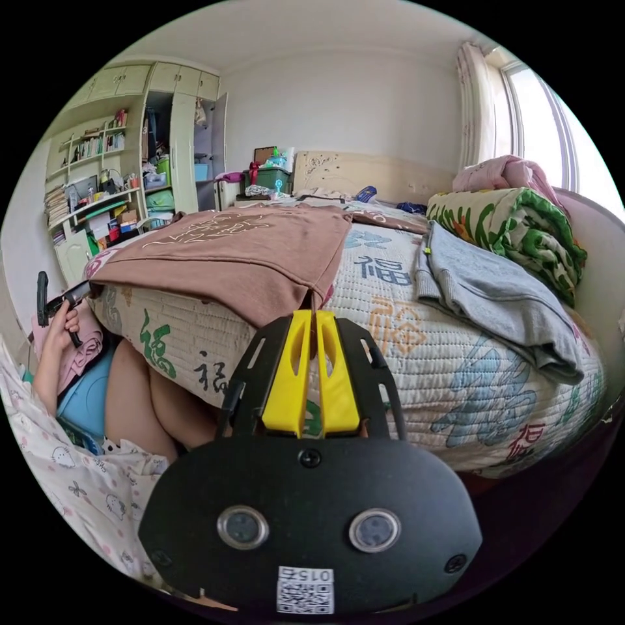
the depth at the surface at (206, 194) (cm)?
Approximately 303.5 cm
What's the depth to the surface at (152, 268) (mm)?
Approximately 267 mm
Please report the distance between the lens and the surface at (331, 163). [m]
Approximately 2.451 m
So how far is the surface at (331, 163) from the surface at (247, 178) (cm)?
Approximately 146.4 cm
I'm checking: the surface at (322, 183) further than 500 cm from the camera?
Nope
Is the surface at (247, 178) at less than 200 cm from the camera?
Nope
